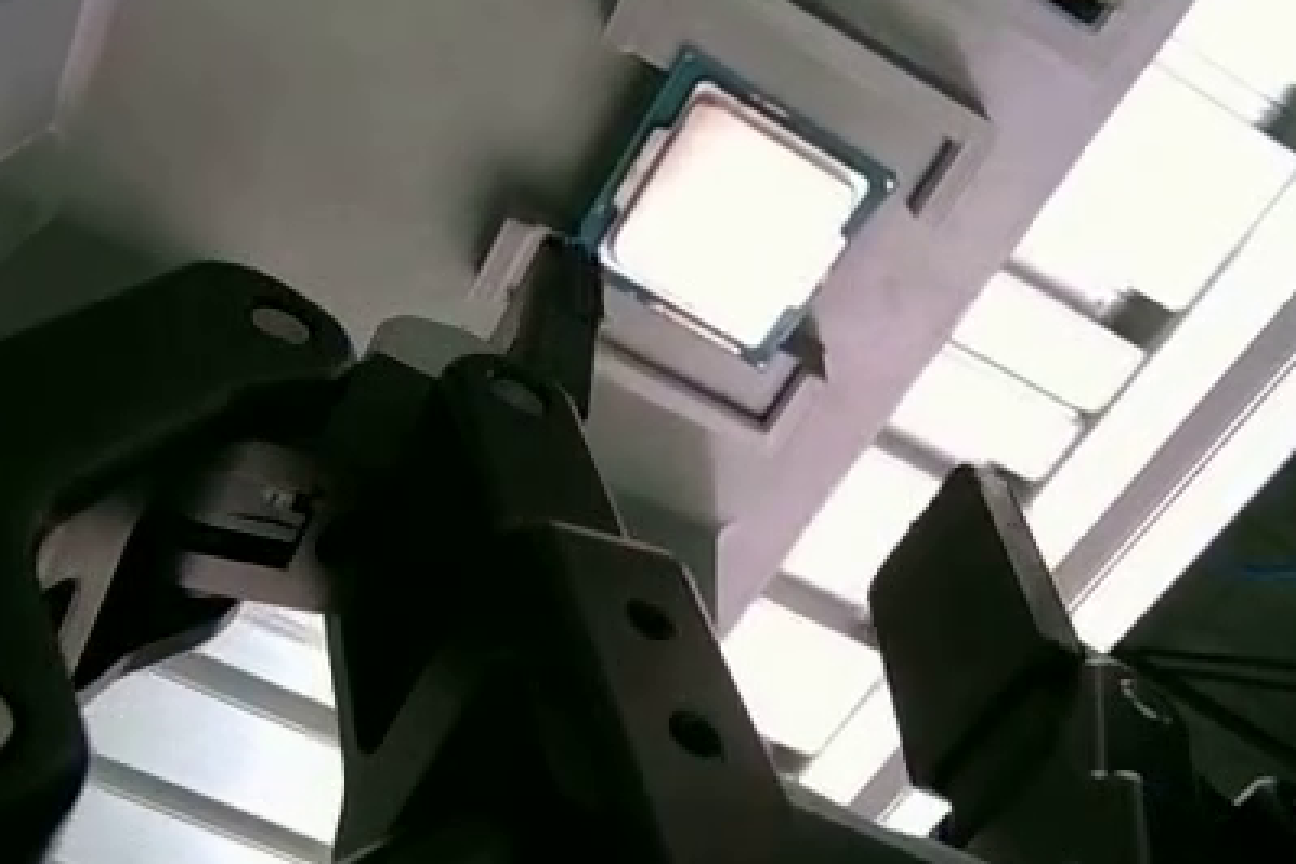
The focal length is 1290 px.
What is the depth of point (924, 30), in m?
0.192
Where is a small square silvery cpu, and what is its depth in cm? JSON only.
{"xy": [729, 209], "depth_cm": 19.5}
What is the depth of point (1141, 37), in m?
0.193
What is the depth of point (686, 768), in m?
0.080
